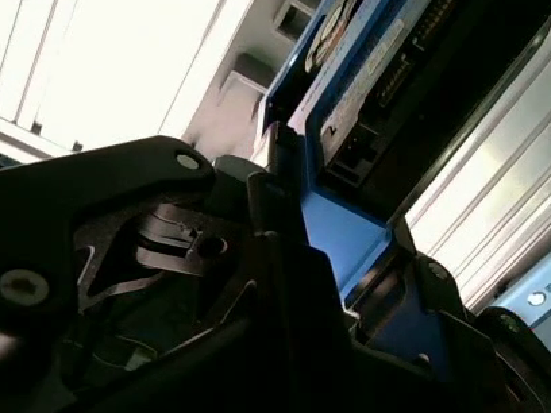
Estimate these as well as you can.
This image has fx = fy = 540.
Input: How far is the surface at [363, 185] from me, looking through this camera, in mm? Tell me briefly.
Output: Looking through the camera, the surface at [363, 185] is about 135 millimeters away.
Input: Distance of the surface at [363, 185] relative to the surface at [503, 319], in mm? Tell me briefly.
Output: A string stretched from the surface at [503, 319] to the surface at [363, 185] would measure 46 millimeters.
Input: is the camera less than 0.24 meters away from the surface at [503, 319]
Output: Yep.
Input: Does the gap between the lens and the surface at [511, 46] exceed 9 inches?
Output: Nope.
